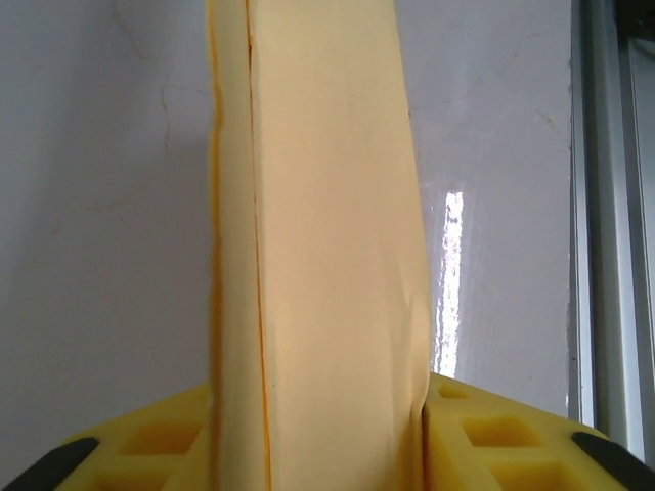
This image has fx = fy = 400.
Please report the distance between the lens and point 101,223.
~0.185 metres

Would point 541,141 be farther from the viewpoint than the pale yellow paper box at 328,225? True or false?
true

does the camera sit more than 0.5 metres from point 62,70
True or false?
false

